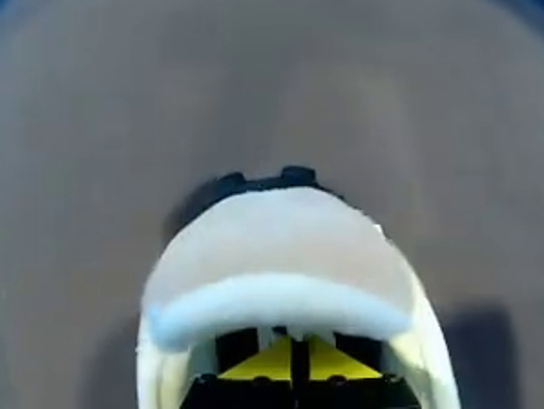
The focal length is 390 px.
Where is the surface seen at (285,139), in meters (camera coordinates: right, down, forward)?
(0.006, -0.031, 0.182)

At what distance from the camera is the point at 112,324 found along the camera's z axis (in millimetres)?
173

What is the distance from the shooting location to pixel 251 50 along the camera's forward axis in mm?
189

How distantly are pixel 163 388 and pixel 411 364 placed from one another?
72 mm

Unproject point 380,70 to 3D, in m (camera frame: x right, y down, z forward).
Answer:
(0.056, -0.069, 0.186)

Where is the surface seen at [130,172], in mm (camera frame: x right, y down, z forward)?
(-70, -15, 182)

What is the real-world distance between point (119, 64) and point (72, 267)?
0.363ft

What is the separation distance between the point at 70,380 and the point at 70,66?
0.173 meters

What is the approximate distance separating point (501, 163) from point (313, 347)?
145 mm

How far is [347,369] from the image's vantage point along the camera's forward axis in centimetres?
9.3

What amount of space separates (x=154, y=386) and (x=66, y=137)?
0.144 m

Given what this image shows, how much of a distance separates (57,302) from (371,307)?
0.160 meters

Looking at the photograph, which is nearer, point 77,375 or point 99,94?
point 77,375

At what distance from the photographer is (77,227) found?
18.0 centimetres

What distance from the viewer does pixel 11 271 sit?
0.583ft

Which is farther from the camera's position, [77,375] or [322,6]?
[322,6]

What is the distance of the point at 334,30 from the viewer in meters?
0.190

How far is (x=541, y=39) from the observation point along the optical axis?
0.187 m

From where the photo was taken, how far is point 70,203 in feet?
0.595

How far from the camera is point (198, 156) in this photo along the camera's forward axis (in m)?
0.182
